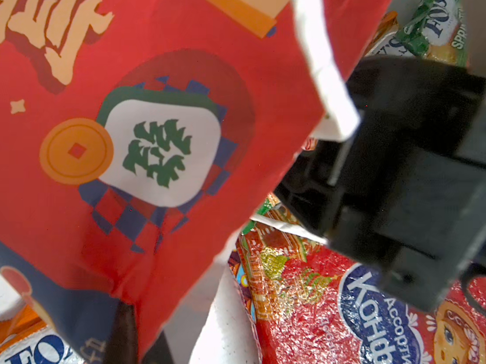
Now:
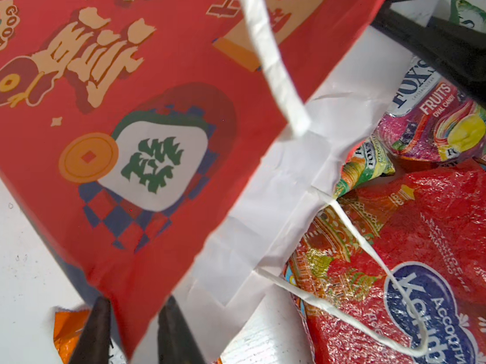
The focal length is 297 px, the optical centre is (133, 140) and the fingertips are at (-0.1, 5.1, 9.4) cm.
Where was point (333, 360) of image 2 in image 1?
out of view
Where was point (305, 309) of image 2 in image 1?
[255, 312]
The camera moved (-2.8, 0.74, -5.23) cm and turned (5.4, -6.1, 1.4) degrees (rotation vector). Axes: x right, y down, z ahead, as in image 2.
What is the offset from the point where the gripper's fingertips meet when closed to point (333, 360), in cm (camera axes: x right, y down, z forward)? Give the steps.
Match in image 1: out of view, so can't triangulate
Depth ≈ 25.5 cm
Right of the camera ≈ 17.2 cm
Down from the camera ≈ 17.8 cm
Offset = (right, down, depth) - fingertips = (17.2, 17.8, 25.5) - (-0.1, 5.1, 9.4) = (17.3, 12.7, 16.1) cm
Between the fingers? no
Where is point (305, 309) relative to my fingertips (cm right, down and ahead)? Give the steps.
Match in image 1: (255, 312)
Lens distortion: small
Corrected for the turn = (255, 312) rotated by (-5.4, 6.1, -1.4) degrees = (308, 359)
Shift in y = 359 - 309 = 50 px
Pixels from centre = 359 - 140 = 219 px
Depth = (focal length × move down - pixels from centre × move ahead) / shift = (297 × 0.74 - 219 × (-5.23)) / 50 = (219.78 - (-1145.37)) / 50 = 1365.15 / 50 = 27.3 cm
Right of the camera ≈ 15.8 cm
Down from the camera ≈ 14.6 cm
Offset = (right, down, depth) - fingertips = (15.8, 14.6, 27.3) - (-0.1, 5.1, 9.4) = (15.9, 9.5, 17.9) cm
Between the fingers? no
